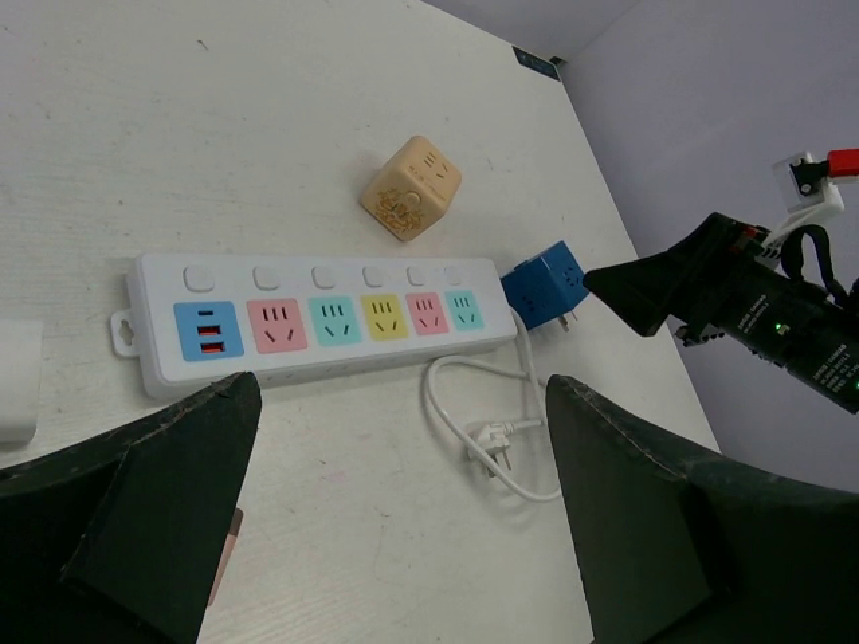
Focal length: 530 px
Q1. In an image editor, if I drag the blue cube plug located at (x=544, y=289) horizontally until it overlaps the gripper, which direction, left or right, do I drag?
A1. left

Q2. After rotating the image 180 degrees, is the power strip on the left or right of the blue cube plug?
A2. right

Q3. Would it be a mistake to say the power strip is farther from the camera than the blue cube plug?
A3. yes

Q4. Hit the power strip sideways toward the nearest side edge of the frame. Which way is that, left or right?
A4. left

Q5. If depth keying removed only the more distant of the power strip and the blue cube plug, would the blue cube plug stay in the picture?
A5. no

